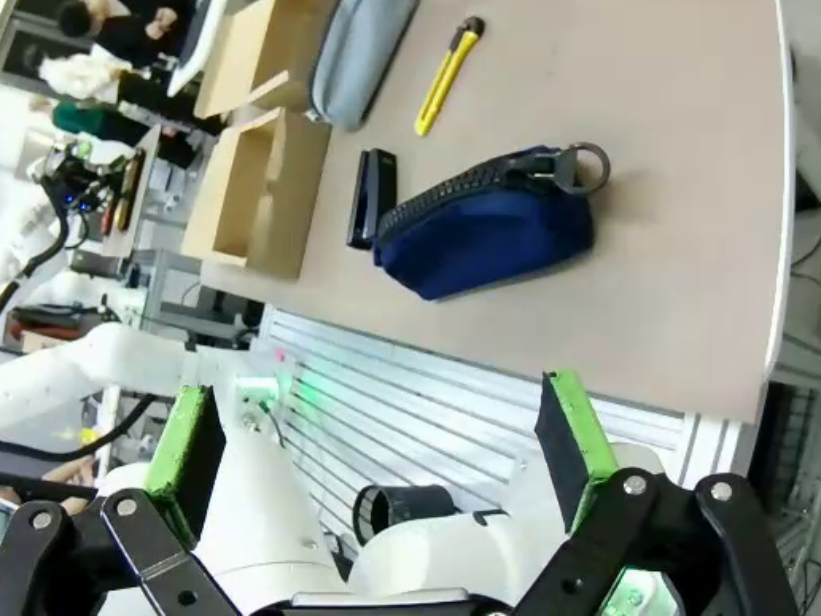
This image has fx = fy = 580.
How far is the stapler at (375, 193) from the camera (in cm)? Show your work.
Real size ≈ 11.8 cm
Endpoints: (366, 249), (383, 150)
Size in pixels = √((383 - 366)² + (249 - 150)²) = 100 px
Depth = focal length · real size / size in pixels = 580 · 11.8 / 100 = 68.4 cm
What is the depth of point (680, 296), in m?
0.340
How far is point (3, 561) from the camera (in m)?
0.078
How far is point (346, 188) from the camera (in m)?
0.777
